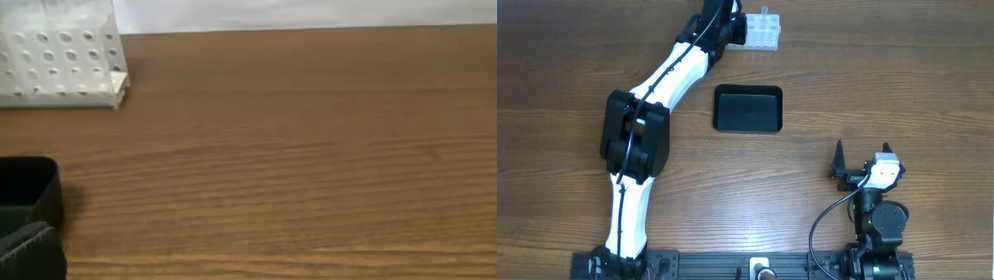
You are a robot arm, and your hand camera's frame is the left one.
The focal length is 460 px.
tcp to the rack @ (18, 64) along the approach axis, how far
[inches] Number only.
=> 12.1
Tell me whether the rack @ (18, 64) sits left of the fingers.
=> Yes.
